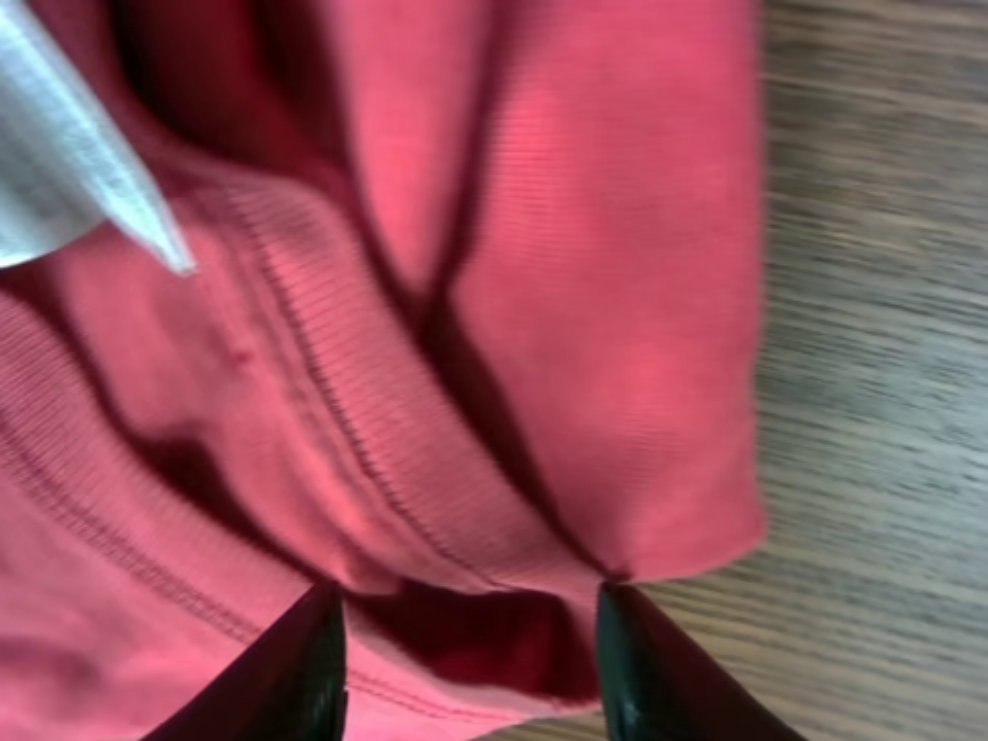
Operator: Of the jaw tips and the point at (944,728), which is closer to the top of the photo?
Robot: the jaw tips
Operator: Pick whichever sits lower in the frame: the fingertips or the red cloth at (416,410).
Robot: the fingertips
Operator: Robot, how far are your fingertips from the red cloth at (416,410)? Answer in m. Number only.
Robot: 0.032
